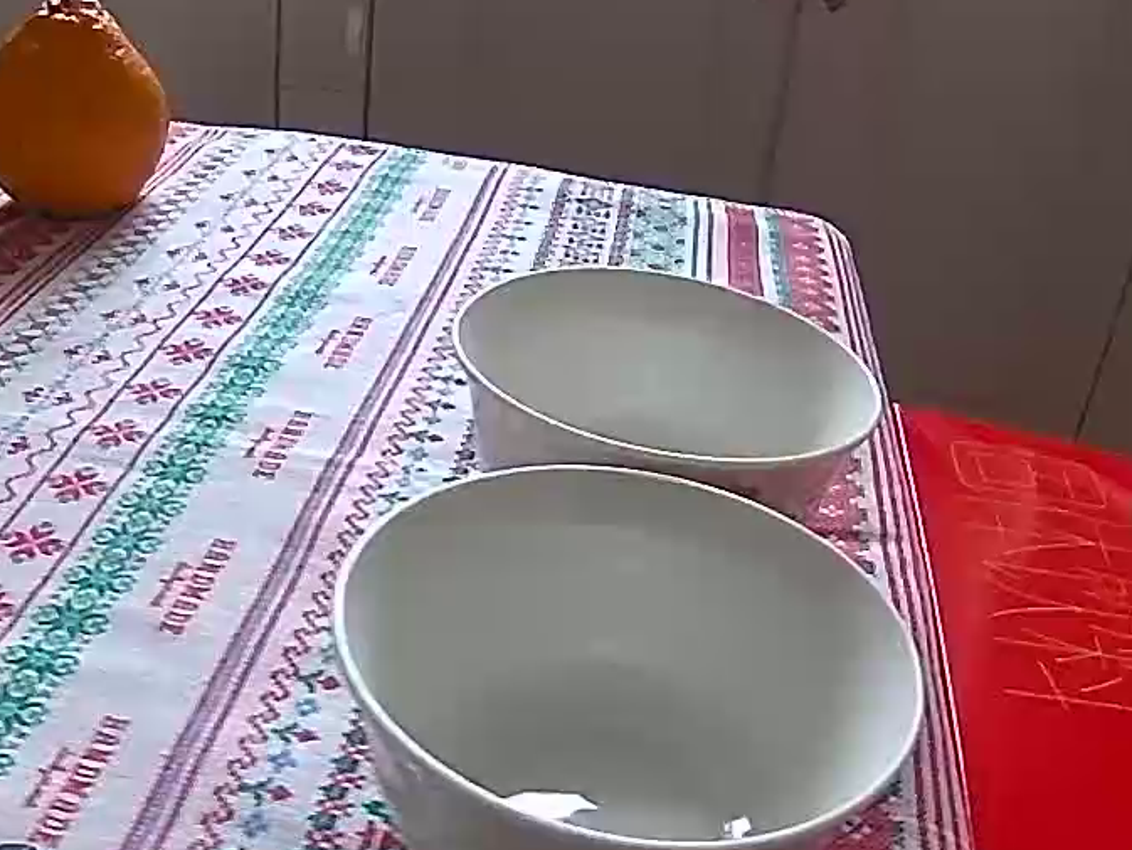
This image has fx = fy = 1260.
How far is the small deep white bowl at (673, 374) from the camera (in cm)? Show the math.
Actual span: about 11.0 cm
Opposite edges: (460, 354), (880, 414)
Span in the image = sqrt((880 - 460)^2 + (414 - 354)^2) = 424 px
Depth = focal length * actual span / span in the image = 1260 * 11.0 / 424 = 32.7 cm
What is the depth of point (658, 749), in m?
0.26
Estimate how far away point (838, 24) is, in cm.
100.3
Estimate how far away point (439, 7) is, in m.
1.05
